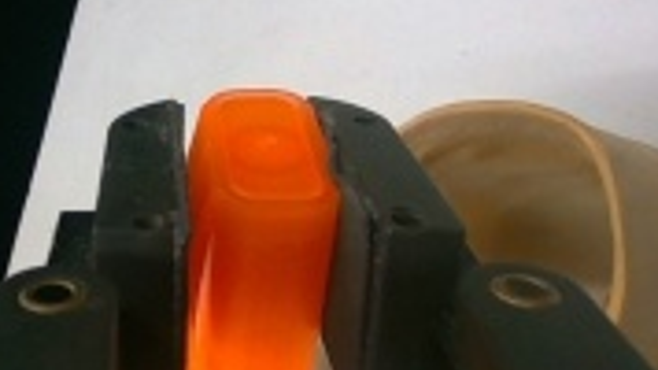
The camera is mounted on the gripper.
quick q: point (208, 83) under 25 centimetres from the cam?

No

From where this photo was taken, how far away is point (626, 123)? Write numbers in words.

Twenty-five centimetres

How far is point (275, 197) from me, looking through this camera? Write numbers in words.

Eight centimetres

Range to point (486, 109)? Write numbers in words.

Eighteen centimetres

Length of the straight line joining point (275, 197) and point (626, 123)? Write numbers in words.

Eighteen centimetres

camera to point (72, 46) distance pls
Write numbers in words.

Fifty-eight centimetres

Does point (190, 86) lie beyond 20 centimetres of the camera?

Yes

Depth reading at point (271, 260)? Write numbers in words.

Eight centimetres

